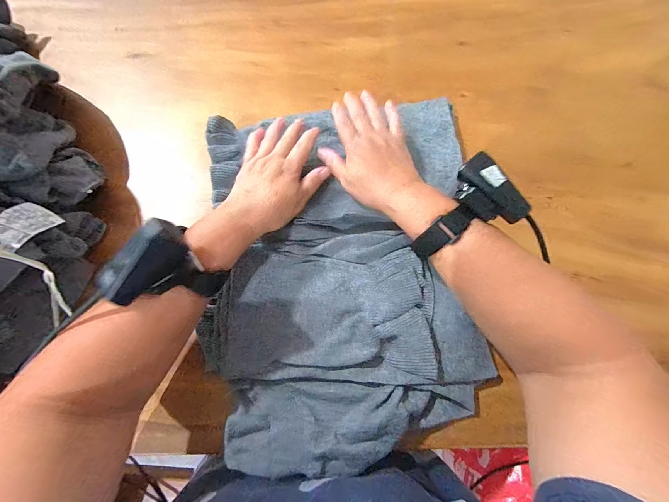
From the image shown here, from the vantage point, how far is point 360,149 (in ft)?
1.05

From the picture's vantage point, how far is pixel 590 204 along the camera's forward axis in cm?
36.9

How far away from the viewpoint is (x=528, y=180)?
0.39m

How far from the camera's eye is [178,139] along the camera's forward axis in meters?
0.40

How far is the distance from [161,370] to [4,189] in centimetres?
24.9

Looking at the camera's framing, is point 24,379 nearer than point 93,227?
Yes

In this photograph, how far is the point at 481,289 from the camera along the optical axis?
9.93 inches

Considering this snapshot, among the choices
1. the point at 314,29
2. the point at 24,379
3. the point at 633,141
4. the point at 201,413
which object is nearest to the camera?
the point at 24,379

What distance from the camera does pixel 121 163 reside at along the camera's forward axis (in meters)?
0.40

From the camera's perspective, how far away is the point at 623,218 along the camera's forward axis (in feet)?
1.17

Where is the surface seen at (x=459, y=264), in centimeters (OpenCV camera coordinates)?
(11.1, 1.2, 26.1)

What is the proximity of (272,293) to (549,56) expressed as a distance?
1.708ft

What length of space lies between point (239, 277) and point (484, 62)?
461 millimetres

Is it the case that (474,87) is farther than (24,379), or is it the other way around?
(474,87)

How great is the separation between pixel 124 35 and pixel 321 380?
612mm

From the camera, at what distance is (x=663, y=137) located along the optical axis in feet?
1.27

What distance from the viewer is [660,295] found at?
1.067ft

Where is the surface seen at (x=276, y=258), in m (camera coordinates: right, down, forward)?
(-0.065, 0.008, 0.328)

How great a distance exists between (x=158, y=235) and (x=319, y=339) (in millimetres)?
182

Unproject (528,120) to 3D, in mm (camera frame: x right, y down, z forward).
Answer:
(269, -181, 407)

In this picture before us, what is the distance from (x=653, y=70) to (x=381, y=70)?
39.3 centimetres

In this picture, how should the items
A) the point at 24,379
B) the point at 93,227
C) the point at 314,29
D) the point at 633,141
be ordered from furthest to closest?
the point at 314,29 → the point at 633,141 → the point at 93,227 → the point at 24,379

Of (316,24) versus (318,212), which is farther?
(316,24)
